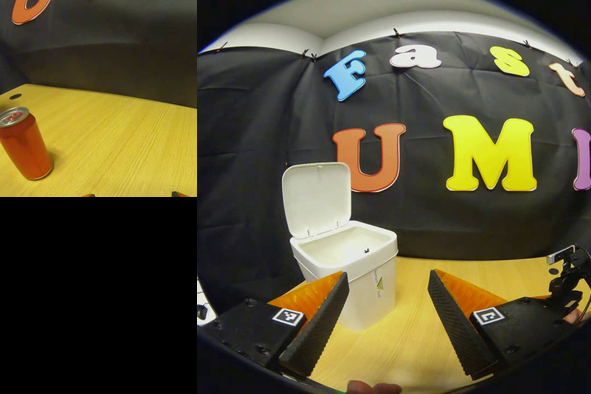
The pale wooden desktop at 163,143 and point 34,73 differ in depth, and the closer of them is the pale wooden desktop at 163,143.
Point 83,159 sits 25.1 cm from the camera.
Judging by eye, point 173,102 is 41.2 cm from the camera.
Straight-line distance, point 66,58 to the pale wooden desktop at 163,143: 41.1 cm.
Point 126,177 appears at a camera distance of 20.4 cm.
The distance from point 126,177 to point 177,13 is 39.0 cm.
Of point 51,102 and point 177,13, the more remote from the camera is point 51,102.
